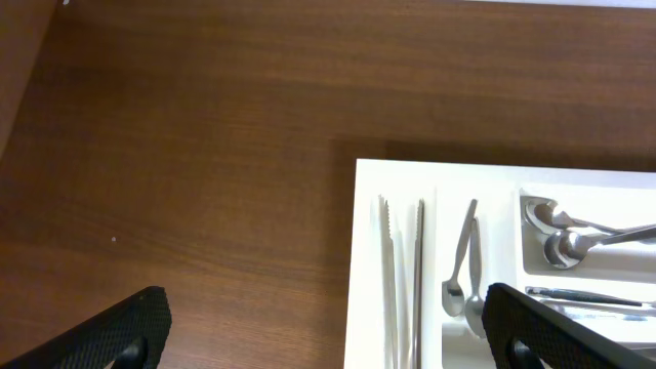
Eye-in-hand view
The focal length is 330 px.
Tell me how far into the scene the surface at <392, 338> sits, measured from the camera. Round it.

15 inches

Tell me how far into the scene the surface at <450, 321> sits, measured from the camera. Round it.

15 inches

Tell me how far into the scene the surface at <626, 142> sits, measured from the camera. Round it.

16 inches

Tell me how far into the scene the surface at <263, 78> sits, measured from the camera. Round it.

19 inches

